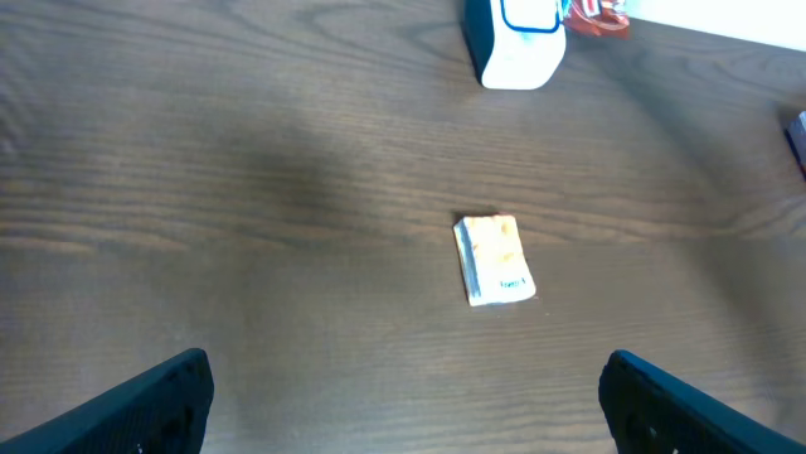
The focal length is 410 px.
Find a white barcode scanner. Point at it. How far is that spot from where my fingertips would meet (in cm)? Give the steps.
Where the fingertips would meet: at (402, 373), depth ≈ 9.5 cm
White barcode scanner: at (513, 27), depth ≈ 40.6 cm
Forward = object depth - fingertip depth = 40.6 - 9.5 = 31.1 cm
Right of the fingertips ≈ 10.8 cm
Down from the fingertips ≈ -23.4 cm
Straight-line distance = √(forward² + right² + down²) = √(31.1² + 10.8² + (-23.4)²) = 40.4 cm
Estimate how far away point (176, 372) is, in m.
0.08
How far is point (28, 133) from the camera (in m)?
0.30
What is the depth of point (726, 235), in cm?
48.3
